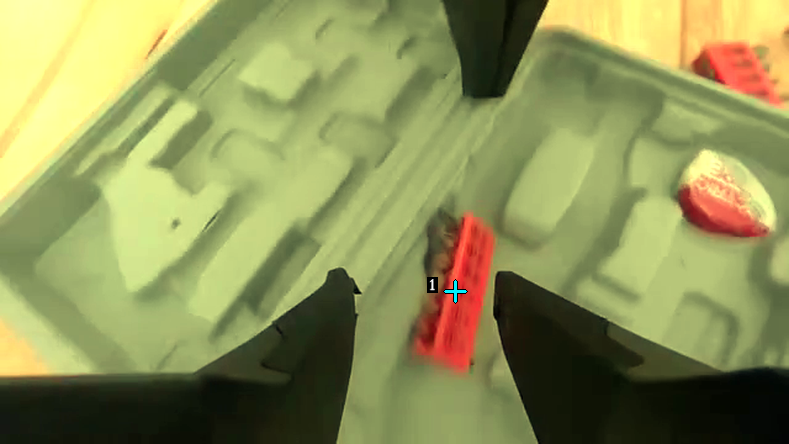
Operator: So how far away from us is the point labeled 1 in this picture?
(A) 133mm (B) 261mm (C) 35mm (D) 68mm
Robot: (A)
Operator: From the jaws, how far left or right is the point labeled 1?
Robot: 10mm to the right
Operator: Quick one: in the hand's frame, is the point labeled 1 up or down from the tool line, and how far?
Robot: 12mm down
